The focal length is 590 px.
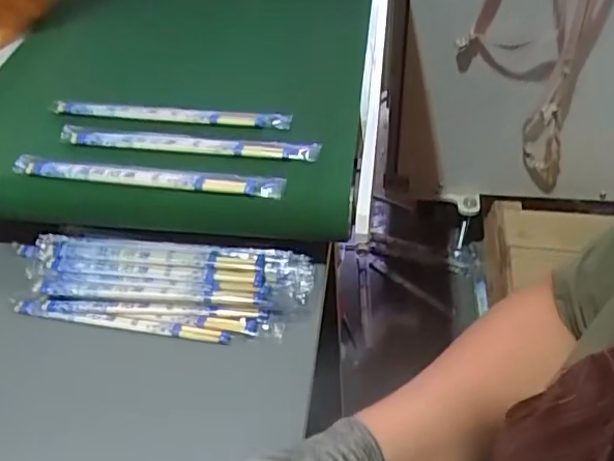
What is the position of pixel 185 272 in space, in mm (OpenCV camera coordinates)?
(-101, 35, 487)

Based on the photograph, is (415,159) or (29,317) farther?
(415,159)

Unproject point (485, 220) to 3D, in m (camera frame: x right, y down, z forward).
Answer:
(0.352, -0.020, 1.184)

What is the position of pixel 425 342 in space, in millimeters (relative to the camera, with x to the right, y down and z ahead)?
(217, 206, 1093)

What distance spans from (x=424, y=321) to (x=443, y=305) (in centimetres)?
5.1

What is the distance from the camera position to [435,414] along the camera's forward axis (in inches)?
13.67

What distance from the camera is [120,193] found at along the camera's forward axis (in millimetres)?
471

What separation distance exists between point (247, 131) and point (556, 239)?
0.669 metres

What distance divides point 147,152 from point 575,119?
0.765m

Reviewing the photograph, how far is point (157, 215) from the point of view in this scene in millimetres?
474

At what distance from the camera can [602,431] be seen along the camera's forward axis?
0.247 meters

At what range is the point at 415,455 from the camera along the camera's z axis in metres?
0.339

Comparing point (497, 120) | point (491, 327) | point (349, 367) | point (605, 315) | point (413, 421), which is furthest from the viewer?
point (497, 120)

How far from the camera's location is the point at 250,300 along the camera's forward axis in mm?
472

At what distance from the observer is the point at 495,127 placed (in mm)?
1197

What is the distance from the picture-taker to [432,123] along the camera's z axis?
1.191m

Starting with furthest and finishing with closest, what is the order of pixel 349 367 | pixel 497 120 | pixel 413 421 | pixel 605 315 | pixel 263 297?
pixel 497 120, pixel 349 367, pixel 263 297, pixel 413 421, pixel 605 315

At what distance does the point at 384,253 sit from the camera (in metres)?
1.237

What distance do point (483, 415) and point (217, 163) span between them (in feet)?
0.906

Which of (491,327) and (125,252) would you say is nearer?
(491,327)

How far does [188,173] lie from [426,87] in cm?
77.0

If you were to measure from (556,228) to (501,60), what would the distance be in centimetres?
29.3

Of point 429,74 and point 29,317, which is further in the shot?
point 429,74
